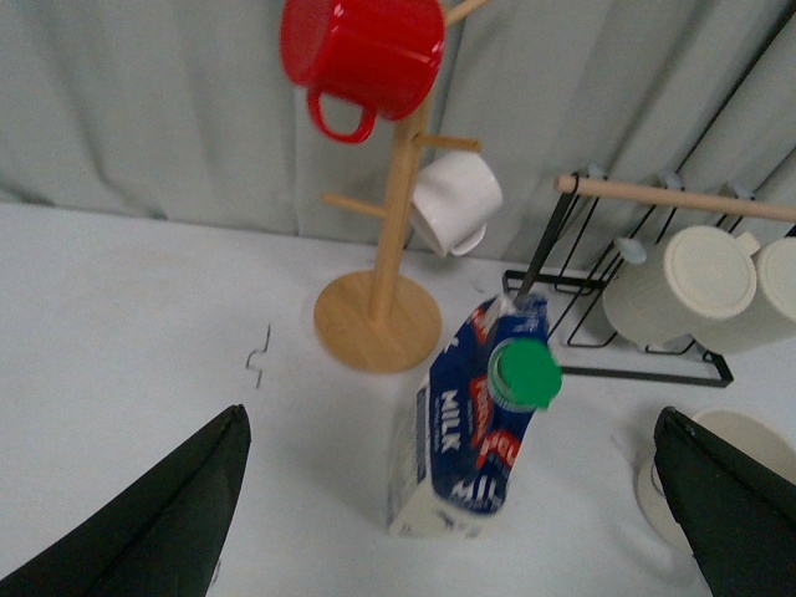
If the red mug seen at 366,52 and the small white mug seen at 766,322 were both pushed leftward across the camera's view, which of the small white mug seen at 766,322 or the red mug seen at 366,52 would be in the lead? the red mug
If the small white mug seen at 766,322 were pushed farther away from the gripper in the camera view, which side of the gripper would it end up on, left or right? right
Printing this photo line by line beginning at the top, would the red mug seen at 366,52 start printing later than the small white mug seen at 766,322? no
If the green cap seen at 529,372 and the red mug seen at 366,52 traded places in a tray, with the green cap seen at 529,372 moving to where the red mug seen at 366,52 is, which way in the image would the green cap seen at 529,372 move, left or right? left
